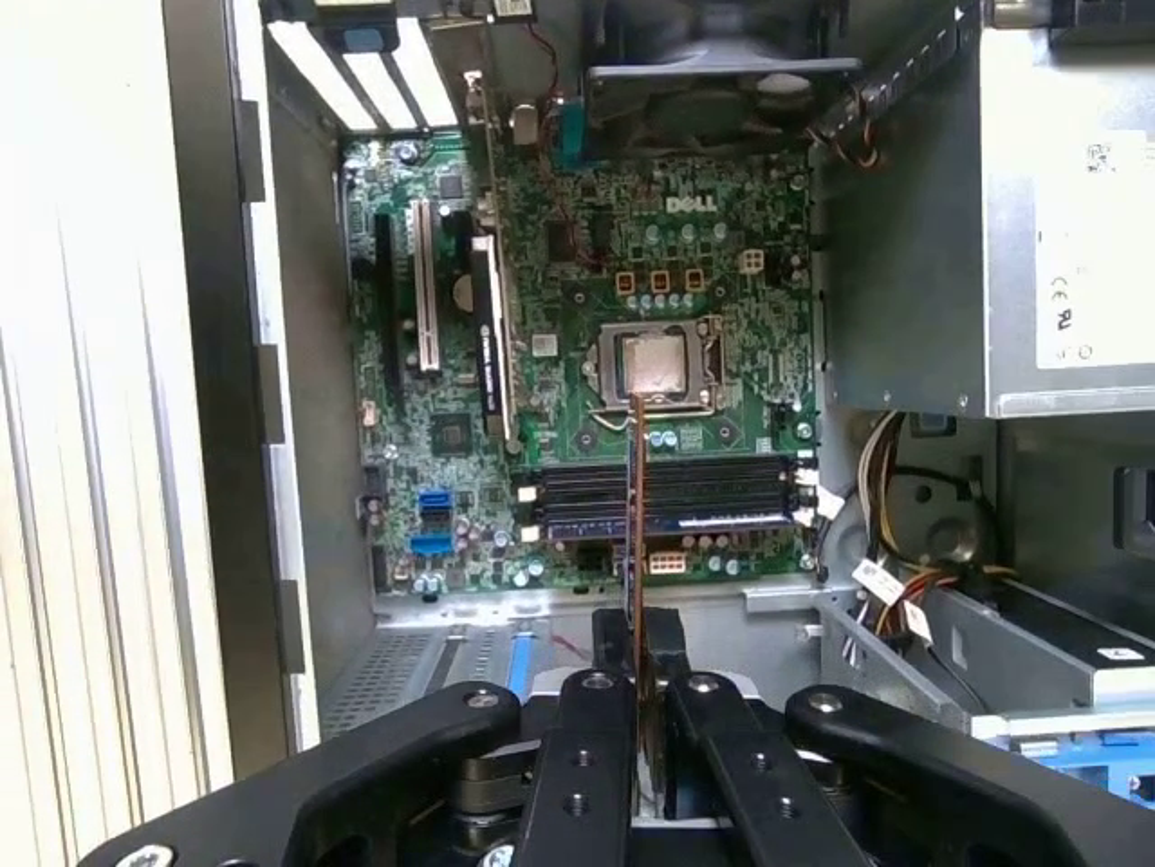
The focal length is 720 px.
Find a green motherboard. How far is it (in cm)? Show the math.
Position in the image: (656, 279)
Endpoints: (356, 366), (812, 356)
Apparent size = sqrt((812 - 356)^2 + (366 - 356)^2) = 456 px
True size ≈ 24.6 cm
Distance from the camera = focal length * true size / apparent size = 720 * 24.6 / 456 = 38.8 cm
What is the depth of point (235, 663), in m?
0.232
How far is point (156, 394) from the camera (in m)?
0.389
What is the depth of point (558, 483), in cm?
38.1
